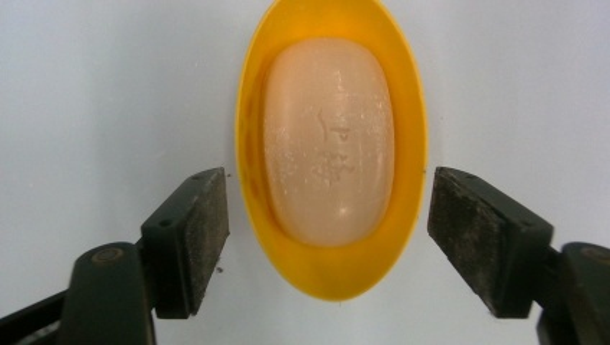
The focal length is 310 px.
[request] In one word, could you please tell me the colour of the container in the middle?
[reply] Yellow
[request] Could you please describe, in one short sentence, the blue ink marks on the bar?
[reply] The marks on the bar aren't in blue ink; they are moulded into its surface.
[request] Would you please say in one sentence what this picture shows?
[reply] A pale pinkish bar that looks like soap sits in a yellow oval dish on a whitish surface, with dark gripper fingers on either side.
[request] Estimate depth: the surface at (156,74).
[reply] 169 millimeters.
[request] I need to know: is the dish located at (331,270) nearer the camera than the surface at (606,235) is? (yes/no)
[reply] Yes.
